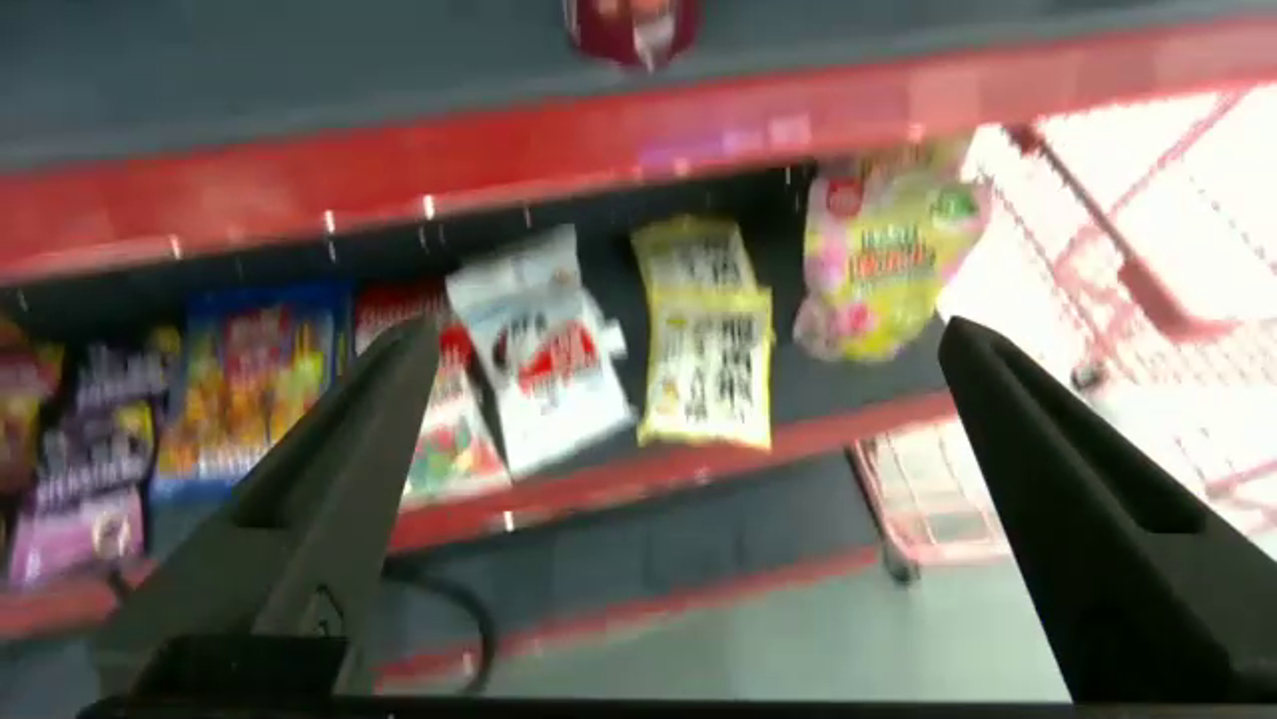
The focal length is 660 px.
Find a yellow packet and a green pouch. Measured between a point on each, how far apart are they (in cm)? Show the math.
Yellow packet: at (697, 328), depth ≈ 70.8 cm
Green pouch: at (890, 220), depth ≈ 60.6 cm
Gap in the image plane ≈ 19.3 cm
Depth gap = 70.8 − 60.6 = 10.2 cm
Distance = √(gap in the image plane² + depth gap²) = √(19.3² + 10.2²) = 21.8 cm
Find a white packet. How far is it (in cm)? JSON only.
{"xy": [523, 334], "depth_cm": 67.0}
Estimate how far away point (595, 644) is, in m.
1.023
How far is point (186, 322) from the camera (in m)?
0.701
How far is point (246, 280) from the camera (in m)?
0.713
